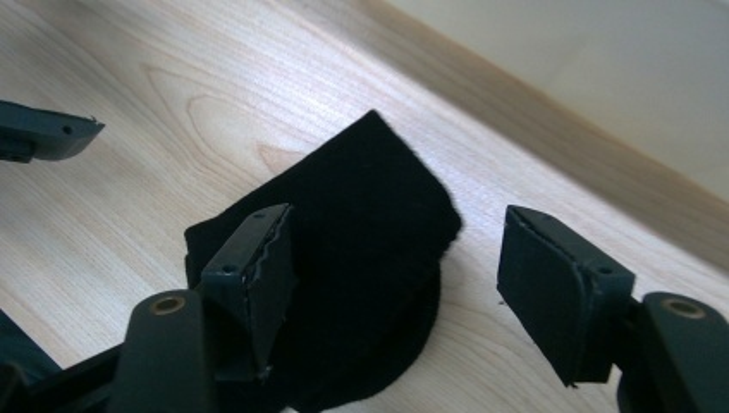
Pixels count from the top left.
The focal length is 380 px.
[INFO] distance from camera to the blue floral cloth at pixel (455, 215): Not in this picture
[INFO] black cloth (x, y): (370, 198)
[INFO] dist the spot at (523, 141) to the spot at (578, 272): 9 cm
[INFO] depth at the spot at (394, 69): 16 cm
